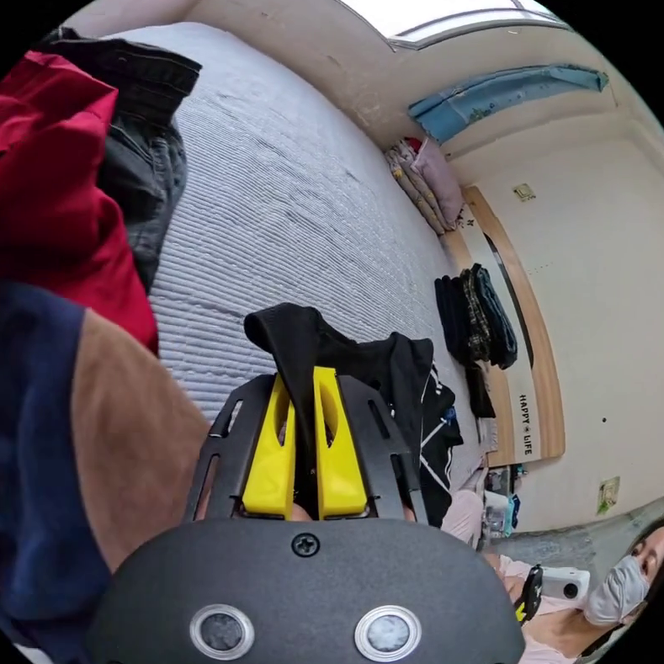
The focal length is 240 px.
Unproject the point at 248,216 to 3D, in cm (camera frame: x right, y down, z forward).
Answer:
(-13.0, -18.9, 34.5)

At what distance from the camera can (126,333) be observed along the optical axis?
10.6cm

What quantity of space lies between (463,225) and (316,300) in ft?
6.991

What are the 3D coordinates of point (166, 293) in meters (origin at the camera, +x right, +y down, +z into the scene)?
(-0.174, -0.046, 0.212)

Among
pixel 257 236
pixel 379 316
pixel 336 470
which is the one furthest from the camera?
pixel 379 316

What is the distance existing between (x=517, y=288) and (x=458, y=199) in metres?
0.935

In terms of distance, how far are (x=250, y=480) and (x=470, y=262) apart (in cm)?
217.7

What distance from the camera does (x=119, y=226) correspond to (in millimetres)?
123

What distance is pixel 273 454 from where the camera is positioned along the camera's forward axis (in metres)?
0.070

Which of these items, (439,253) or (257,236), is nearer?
(257,236)

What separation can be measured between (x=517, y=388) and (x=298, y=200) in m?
1.711

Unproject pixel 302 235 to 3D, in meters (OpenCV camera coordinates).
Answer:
(-0.055, -0.190, 0.442)

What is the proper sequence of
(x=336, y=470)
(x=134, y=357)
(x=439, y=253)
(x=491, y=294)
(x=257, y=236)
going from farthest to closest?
(x=439, y=253)
(x=491, y=294)
(x=257, y=236)
(x=134, y=357)
(x=336, y=470)

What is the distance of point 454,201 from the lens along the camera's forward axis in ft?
5.838

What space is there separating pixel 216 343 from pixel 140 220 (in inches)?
5.92

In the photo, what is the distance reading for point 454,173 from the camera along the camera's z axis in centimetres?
186.7

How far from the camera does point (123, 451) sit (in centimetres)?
8.2

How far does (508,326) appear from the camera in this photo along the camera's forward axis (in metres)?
0.925

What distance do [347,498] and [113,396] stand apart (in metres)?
0.123

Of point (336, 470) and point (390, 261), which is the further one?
point (390, 261)

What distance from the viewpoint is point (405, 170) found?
151.2cm

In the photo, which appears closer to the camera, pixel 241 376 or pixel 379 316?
pixel 241 376

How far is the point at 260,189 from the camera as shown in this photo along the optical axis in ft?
1.291
